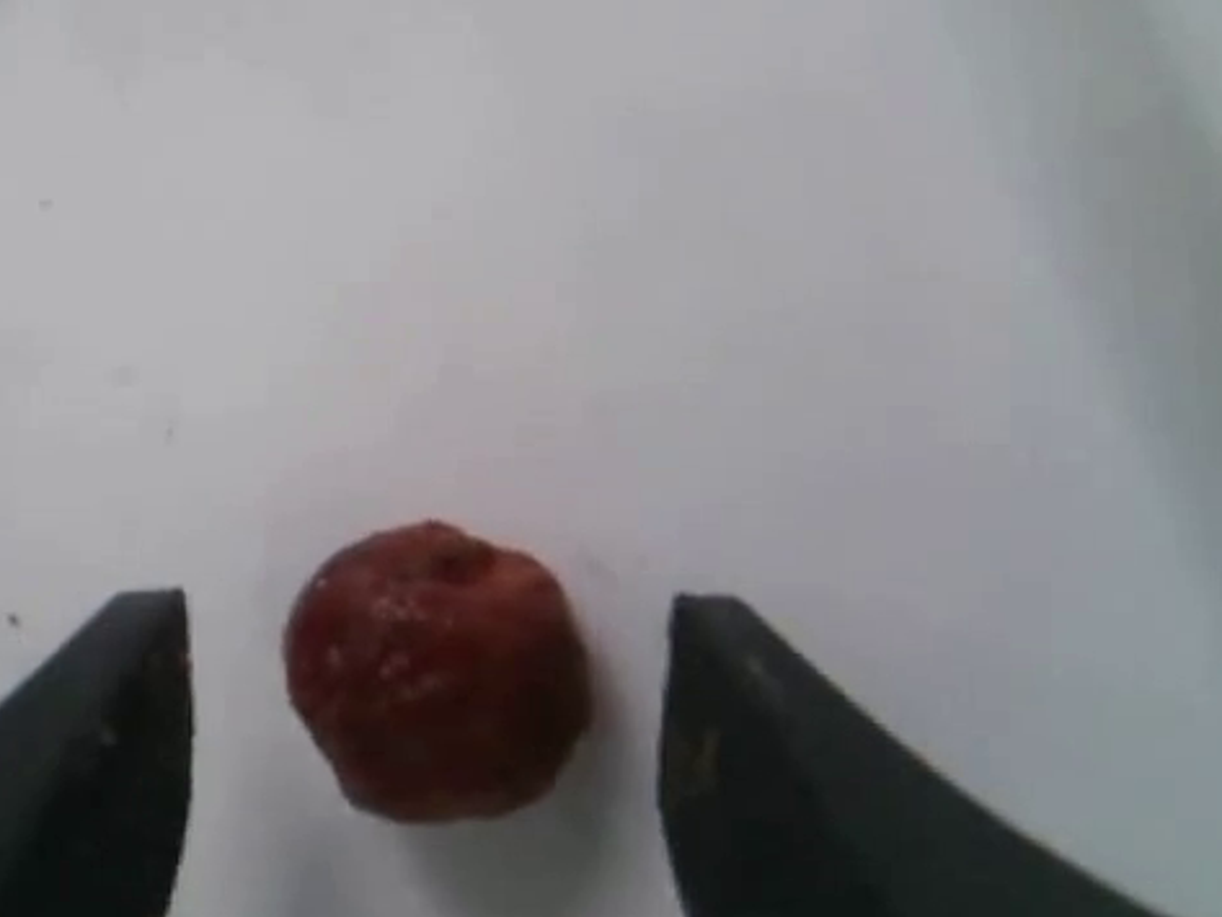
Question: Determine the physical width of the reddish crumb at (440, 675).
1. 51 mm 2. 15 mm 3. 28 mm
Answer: 3

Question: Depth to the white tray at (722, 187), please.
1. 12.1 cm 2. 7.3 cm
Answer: 1

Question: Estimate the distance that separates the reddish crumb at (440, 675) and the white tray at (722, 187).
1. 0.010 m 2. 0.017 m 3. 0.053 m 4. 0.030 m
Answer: 3

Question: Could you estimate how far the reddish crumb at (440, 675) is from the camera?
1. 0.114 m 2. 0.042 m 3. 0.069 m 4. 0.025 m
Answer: 1

